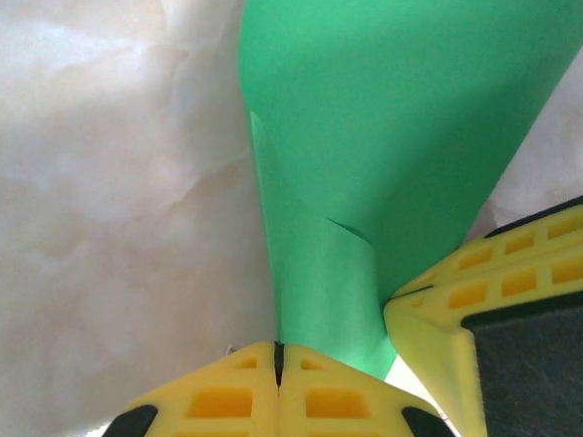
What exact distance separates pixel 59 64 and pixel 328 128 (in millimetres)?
67

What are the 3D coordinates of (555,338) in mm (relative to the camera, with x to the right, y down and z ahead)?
(49, 22, 74)

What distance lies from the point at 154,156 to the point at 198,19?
36 mm

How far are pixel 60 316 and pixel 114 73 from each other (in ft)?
0.195

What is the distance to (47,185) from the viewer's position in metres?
0.088

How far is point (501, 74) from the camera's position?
0.415 ft

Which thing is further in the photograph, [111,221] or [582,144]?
[582,144]

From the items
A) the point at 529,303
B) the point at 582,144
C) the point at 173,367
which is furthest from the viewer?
the point at 582,144

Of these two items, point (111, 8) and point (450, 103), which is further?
point (450, 103)

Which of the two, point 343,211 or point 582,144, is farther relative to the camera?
point 582,144

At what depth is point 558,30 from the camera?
0.133 metres

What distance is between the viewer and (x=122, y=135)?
93 mm

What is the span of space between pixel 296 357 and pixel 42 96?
8.1 cm

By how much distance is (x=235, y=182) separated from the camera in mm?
104

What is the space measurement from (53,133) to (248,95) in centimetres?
4.7

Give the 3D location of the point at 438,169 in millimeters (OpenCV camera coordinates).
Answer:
(45, -15, 122)

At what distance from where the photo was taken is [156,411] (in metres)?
0.061

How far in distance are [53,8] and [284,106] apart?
0.057 meters

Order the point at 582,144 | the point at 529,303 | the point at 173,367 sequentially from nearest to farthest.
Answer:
the point at 529,303 → the point at 173,367 → the point at 582,144

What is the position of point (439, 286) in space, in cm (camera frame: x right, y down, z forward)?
(4.1, 1.9, 10.8)

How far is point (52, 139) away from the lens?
87 mm

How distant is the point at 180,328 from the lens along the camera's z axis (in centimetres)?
10.2

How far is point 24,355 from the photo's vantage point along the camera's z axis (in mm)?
89
